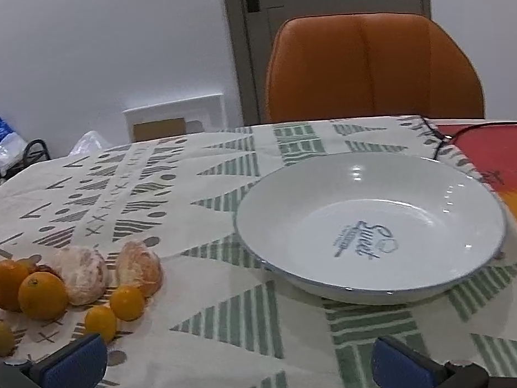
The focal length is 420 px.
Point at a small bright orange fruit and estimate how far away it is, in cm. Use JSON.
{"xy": [128, 301], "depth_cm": 28.4}
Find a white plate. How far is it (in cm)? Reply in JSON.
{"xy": [365, 228], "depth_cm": 33.8}
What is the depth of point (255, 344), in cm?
25.3
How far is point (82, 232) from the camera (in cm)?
40.7
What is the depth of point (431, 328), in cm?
23.8
